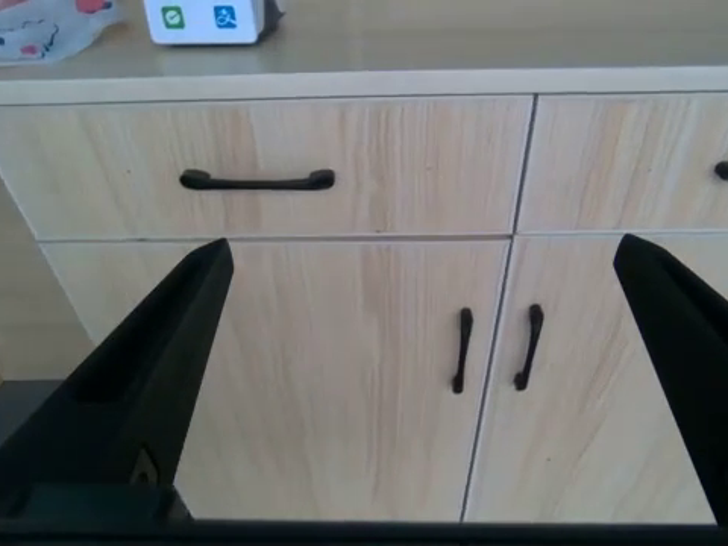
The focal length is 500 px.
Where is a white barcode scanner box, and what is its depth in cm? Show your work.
Location: (185, 21)
Endpoints: (147, 22), (276, 22)
Span in pixels = 276 - 147 = 129 px
Physical span ≈ 11.5 cm
Depth = focal length * physical span / span in pixels = 500 * 11.5 / 129 = 44.6 cm
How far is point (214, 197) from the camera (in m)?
0.468
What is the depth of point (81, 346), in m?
1.218
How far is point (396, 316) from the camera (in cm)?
57.6
